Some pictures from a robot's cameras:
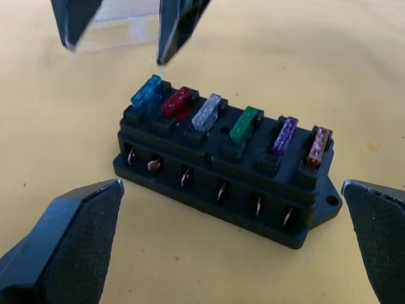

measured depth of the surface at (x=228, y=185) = 14.0 cm
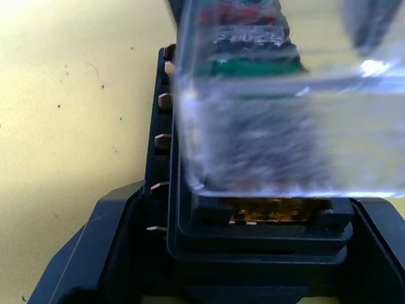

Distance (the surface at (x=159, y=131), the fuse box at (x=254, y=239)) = 4.5 cm
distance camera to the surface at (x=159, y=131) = 9.4 cm
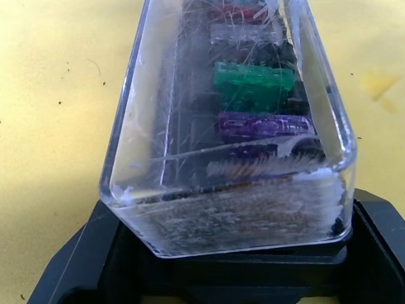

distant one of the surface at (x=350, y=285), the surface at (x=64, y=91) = The surface at (x=64, y=91)
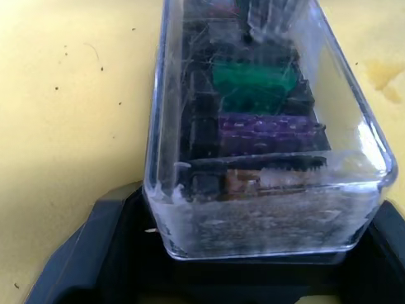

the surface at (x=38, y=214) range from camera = 9.4 cm
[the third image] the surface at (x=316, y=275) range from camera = 6.7 cm
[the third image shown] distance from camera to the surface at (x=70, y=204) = 9.8 cm
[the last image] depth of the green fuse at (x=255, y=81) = 8.1 cm
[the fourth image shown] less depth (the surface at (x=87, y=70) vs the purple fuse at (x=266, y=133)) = The purple fuse at (x=266, y=133)
